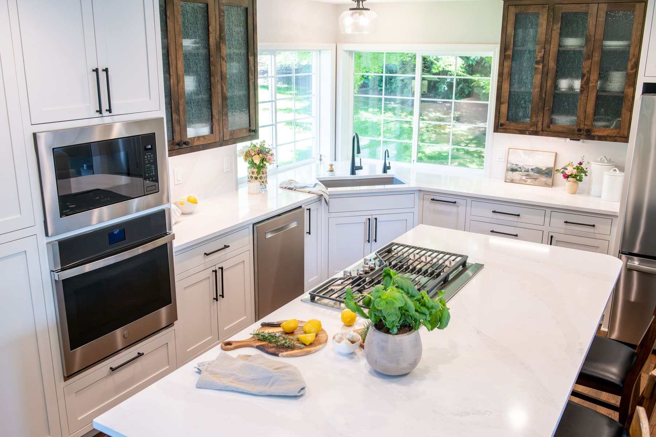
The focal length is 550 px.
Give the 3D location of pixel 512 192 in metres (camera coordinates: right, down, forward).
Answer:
(1.47, -0.21, 4.36)

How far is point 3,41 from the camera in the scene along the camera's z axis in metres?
2.08

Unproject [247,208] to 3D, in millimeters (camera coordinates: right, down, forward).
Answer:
(-549, -68, 3756)

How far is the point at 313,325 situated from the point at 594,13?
10.8 feet

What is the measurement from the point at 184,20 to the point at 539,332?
2.58m

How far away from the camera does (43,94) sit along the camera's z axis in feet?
7.38

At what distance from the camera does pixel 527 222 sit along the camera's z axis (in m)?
4.20

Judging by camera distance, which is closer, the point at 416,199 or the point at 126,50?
the point at 126,50

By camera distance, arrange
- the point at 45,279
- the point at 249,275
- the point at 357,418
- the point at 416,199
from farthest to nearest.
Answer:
1. the point at 416,199
2. the point at 249,275
3. the point at 45,279
4. the point at 357,418

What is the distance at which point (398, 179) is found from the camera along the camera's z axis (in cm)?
477

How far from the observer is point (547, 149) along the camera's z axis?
181 inches

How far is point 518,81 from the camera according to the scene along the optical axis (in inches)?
170

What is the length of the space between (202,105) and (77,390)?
1827 mm

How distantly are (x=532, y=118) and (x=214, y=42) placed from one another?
2485 mm

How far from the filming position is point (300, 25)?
4816 millimetres

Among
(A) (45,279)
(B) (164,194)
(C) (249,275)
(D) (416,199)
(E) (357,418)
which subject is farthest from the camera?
(D) (416,199)

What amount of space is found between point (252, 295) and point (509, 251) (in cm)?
169

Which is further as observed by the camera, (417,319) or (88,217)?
(88,217)

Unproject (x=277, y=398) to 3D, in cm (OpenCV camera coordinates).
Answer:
(-15, 55, 169)

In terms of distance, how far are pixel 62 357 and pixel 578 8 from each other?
3992mm

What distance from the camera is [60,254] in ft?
7.82

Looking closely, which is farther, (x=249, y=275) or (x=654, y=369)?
(x=249, y=275)

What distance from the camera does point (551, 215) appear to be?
4.09 m
